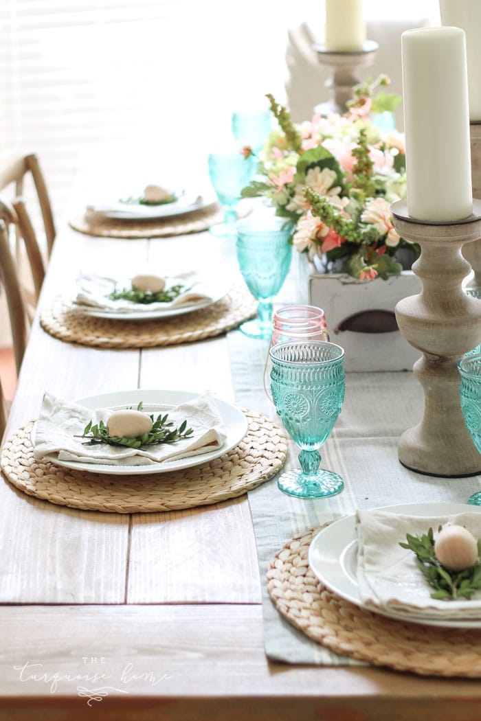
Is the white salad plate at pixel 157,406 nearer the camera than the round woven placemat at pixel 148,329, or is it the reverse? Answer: The white salad plate.
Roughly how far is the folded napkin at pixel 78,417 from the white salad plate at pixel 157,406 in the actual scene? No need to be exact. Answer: 0.1 m.
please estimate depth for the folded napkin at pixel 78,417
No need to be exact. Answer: 1.9 m.
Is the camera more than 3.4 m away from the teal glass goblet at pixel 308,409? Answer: No.
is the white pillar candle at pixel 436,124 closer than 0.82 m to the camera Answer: No.
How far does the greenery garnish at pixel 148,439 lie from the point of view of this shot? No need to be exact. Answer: 1.8 m.
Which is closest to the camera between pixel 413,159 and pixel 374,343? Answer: Pixel 413,159.
